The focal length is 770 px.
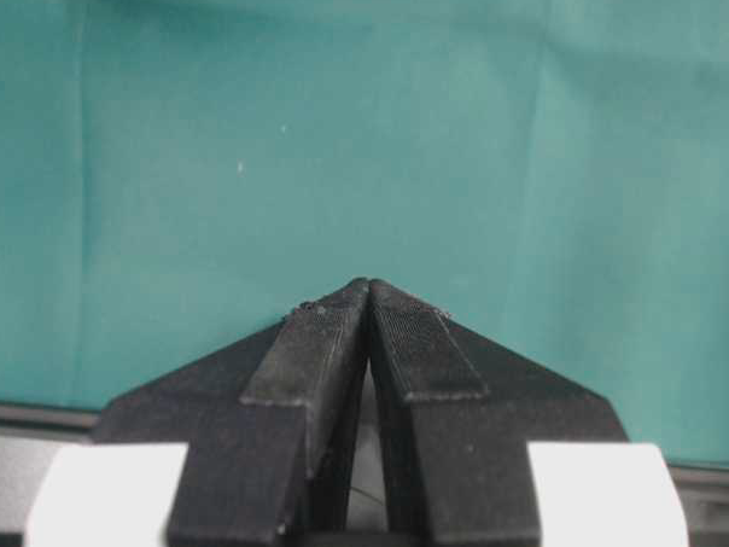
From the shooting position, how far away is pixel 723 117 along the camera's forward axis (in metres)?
0.442

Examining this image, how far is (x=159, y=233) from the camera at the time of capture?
0.442 meters

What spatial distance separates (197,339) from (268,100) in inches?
5.75

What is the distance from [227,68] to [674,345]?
31.1 centimetres

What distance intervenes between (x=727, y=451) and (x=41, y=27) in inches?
18.83

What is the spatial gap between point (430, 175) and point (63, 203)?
21.1cm

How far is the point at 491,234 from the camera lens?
1.476 ft

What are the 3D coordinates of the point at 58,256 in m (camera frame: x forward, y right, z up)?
(0.442, -0.177, 0.010)

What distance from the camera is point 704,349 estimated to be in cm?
46.9

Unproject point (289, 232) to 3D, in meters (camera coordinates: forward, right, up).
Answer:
(0.445, -0.044, 0.024)

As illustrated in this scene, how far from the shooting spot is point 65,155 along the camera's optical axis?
1.414 feet

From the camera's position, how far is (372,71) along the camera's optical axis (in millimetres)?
429

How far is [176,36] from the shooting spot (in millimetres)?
421

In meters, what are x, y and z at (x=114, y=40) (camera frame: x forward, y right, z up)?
(0.420, -0.138, 0.128)

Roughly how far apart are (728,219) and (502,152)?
0.141 meters

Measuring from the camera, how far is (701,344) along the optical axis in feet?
1.537

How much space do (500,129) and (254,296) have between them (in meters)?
0.172

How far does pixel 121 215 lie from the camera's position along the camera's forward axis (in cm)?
43.9
